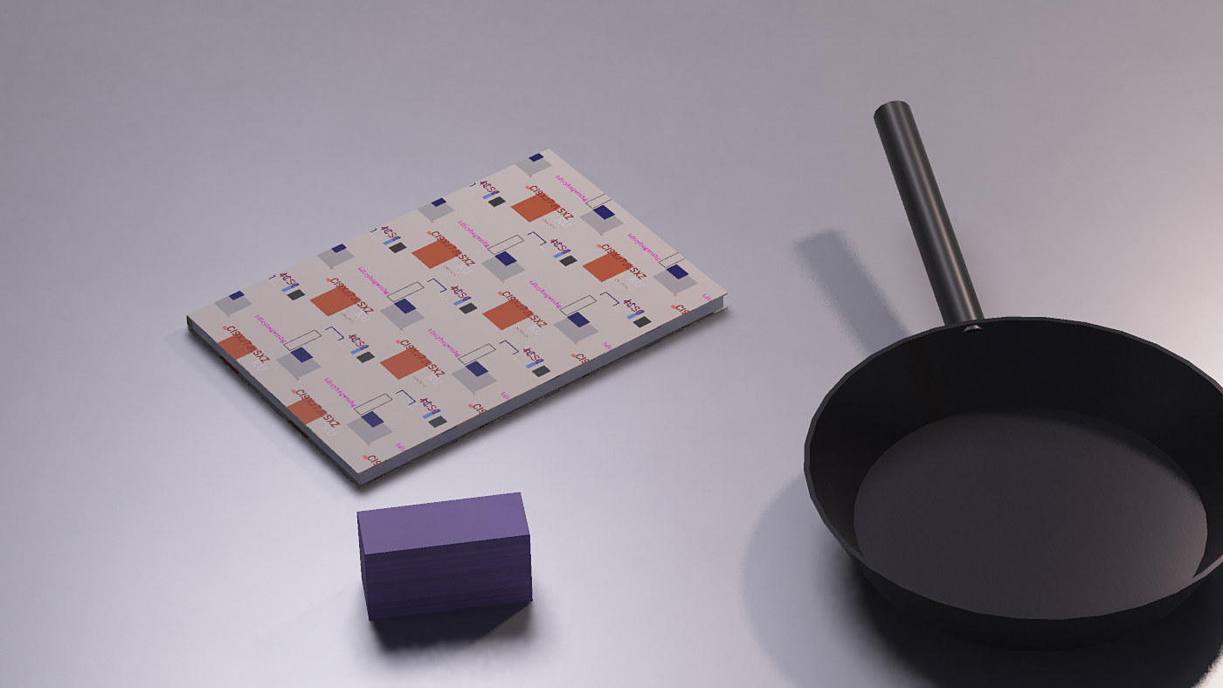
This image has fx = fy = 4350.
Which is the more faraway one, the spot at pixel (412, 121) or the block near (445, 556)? The spot at pixel (412, 121).
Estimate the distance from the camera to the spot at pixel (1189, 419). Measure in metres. 2.32m.
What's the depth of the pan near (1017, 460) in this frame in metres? 2.33m.
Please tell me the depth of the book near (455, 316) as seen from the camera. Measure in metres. 2.42m.
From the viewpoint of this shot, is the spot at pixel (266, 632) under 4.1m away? Yes.
